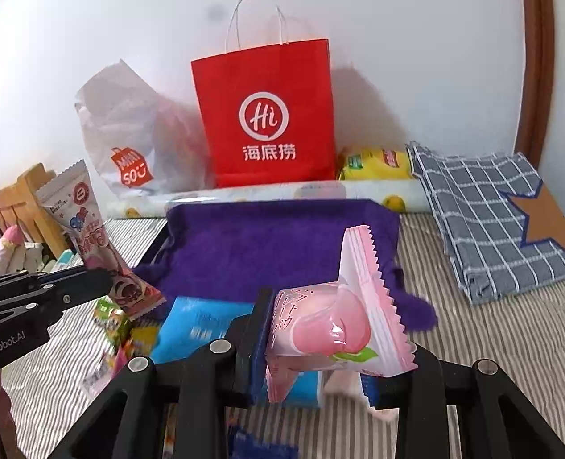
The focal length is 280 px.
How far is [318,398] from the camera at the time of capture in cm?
18.1

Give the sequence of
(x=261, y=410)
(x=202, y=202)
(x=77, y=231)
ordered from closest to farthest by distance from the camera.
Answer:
(x=77, y=231) → (x=261, y=410) → (x=202, y=202)

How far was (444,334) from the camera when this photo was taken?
0.798 feet

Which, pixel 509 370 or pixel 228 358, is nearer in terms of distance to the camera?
pixel 228 358

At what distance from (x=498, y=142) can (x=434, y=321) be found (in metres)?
0.497

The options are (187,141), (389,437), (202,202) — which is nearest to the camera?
(389,437)

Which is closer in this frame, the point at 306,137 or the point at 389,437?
the point at 389,437

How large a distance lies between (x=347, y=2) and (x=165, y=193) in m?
0.506

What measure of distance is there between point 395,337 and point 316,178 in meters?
0.425

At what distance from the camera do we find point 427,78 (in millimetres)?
433

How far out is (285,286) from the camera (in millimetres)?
330

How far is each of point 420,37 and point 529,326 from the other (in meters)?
0.524

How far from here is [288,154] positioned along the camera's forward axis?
0.454 metres

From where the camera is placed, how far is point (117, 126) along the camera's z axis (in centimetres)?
40.5

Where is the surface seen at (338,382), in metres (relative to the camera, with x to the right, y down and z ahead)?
(0.047, 0.139, 0.218)

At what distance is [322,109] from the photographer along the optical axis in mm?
392

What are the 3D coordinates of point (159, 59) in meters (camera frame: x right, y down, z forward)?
(-0.286, -0.373, 0.483)

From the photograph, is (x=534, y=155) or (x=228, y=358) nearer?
(x=228, y=358)

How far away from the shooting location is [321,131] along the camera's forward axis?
0.416 metres

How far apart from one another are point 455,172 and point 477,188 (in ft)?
0.158

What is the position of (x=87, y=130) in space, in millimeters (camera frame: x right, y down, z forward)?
(-378, -182, 401)

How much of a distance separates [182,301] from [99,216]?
0.462 feet

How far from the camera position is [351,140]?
1.784 feet
